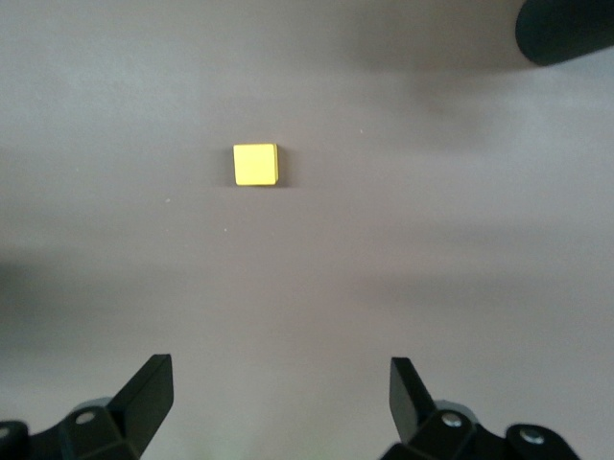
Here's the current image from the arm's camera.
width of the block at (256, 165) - 5.7 cm.
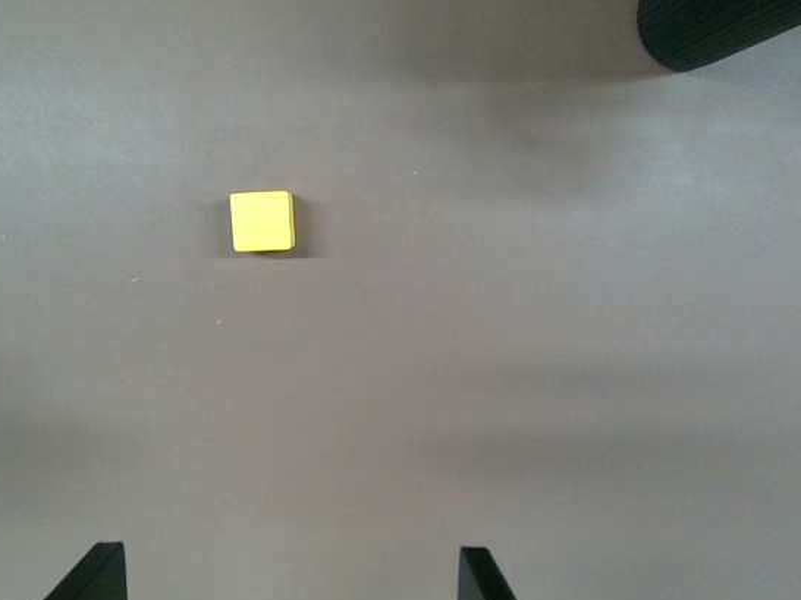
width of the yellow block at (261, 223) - 5.7 cm.
